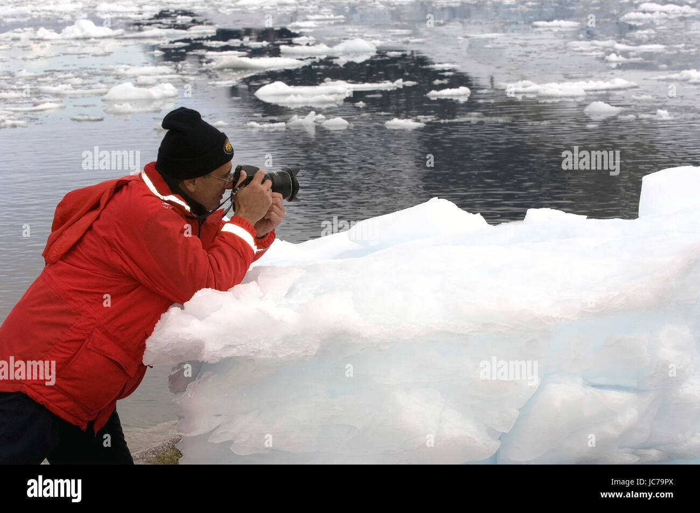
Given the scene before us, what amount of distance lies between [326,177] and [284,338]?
5109 mm

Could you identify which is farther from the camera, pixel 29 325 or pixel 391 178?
pixel 391 178

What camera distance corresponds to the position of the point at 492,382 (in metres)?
2.03

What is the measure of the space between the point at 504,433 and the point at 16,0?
1209 inches

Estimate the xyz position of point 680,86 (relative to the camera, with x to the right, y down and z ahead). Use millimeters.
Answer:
(4349, -2233, 10680)

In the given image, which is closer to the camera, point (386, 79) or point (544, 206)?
point (544, 206)

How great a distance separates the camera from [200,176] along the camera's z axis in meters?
2.04

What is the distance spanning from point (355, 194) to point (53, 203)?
7.91ft

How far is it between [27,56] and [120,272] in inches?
604

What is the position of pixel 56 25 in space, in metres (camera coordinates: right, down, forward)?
(-7.84, -6.17, 21.66)

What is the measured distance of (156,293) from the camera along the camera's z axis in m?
2.03

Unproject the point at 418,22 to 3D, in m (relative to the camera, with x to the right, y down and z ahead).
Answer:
(1.65, -5.63, 19.53)

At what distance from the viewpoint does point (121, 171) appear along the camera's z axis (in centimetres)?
732

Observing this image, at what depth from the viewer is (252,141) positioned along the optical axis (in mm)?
8352

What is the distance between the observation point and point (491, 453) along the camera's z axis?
80.8 inches

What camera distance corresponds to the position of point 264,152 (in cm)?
788

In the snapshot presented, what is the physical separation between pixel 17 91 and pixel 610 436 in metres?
11.5

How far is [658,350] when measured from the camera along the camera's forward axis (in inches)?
82.3

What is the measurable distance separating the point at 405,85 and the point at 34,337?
395 inches

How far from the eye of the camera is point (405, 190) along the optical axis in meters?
6.68

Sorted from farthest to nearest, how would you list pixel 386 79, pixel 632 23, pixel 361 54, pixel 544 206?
pixel 632 23 → pixel 361 54 → pixel 386 79 → pixel 544 206

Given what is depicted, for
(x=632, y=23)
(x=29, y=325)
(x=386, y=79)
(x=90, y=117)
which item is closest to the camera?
(x=29, y=325)
